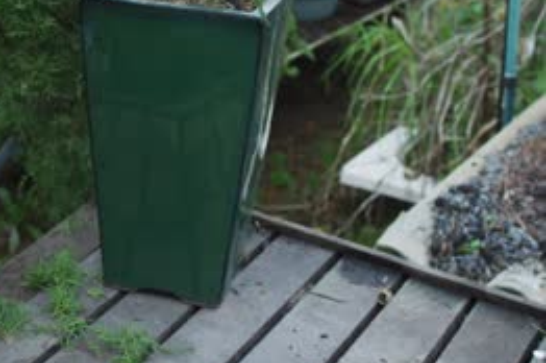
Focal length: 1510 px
**check: width of the tall green planter < 0.3 metres?
A) Yes B) No**
A)

**Can you tell how far the tall green planter is from the camera?
A) 0.58 metres B) 2.51 metres C) 5.24 metres D) 1.20 metres**
D)

